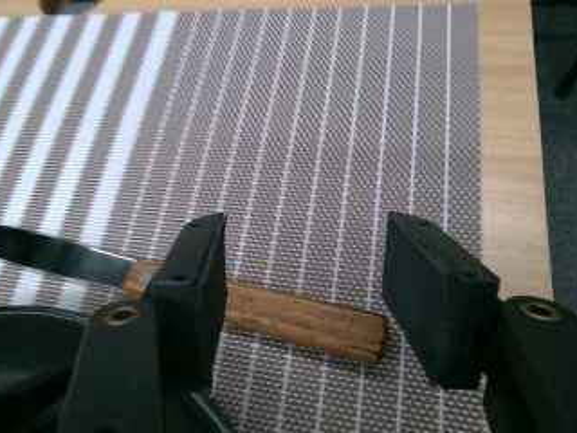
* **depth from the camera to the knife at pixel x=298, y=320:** 135 millimetres
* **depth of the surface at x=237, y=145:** 176 millimetres
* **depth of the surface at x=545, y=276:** 140 millimetres
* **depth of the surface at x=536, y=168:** 154 millimetres
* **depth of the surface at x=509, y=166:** 156 millimetres
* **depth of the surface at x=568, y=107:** 866 millimetres
